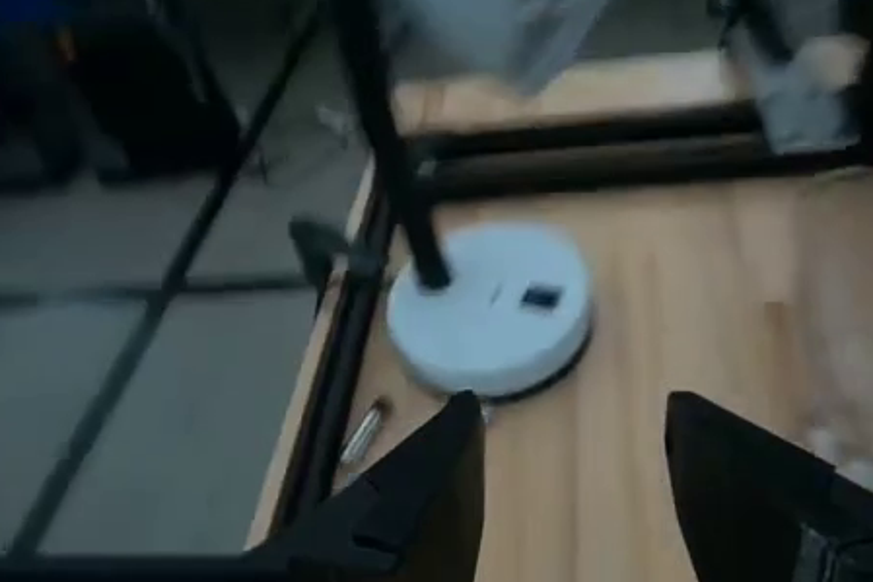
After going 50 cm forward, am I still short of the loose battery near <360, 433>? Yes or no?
no
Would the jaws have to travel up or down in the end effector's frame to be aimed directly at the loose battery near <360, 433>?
down
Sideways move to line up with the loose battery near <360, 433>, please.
94 mm to the left
